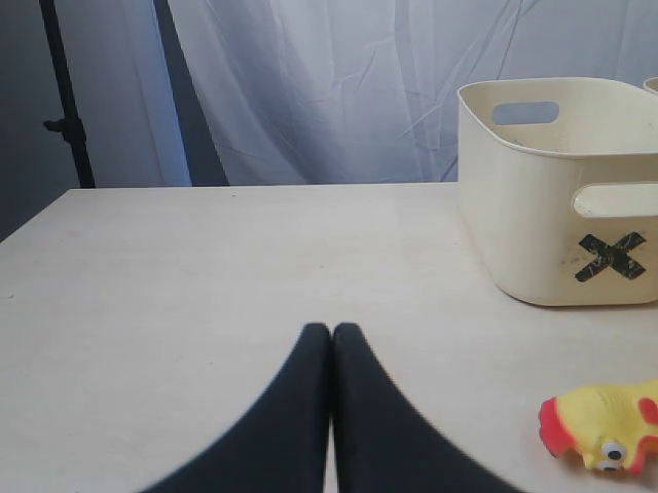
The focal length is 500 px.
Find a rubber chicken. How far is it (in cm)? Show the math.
Pixel: (607, 423)
Edges: (598, 384), (598, 468)
Apparent size = 468 - 384 = 84 px
Actual size ≈ 4.8 cm
Distance = focal length * actual size / apparent size = 500 * 4.8 / 84 = 28.6 cm
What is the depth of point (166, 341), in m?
0.423
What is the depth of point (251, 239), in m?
0.570
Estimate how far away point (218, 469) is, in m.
0.063
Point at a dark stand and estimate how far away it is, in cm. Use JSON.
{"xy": [72, 128], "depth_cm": 78.4}
